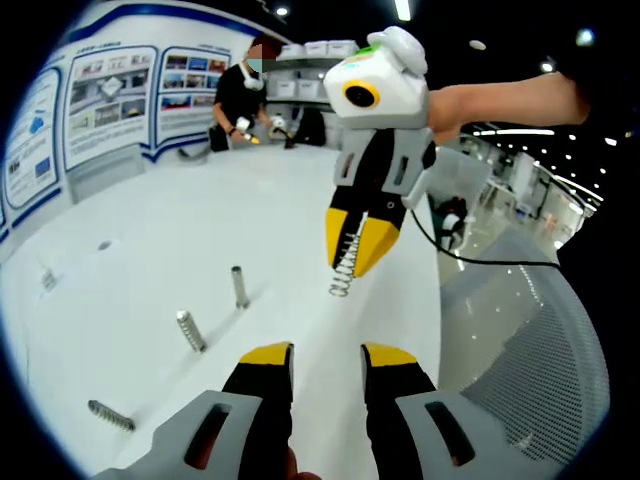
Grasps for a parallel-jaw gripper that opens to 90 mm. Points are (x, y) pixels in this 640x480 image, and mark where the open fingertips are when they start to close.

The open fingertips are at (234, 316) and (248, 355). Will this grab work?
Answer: No

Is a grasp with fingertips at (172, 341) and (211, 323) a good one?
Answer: Yes

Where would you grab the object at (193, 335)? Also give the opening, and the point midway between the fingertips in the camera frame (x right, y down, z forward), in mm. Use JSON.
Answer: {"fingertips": [[169, 333], [217, 333]], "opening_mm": 52, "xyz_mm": [-124, 84, 160]}

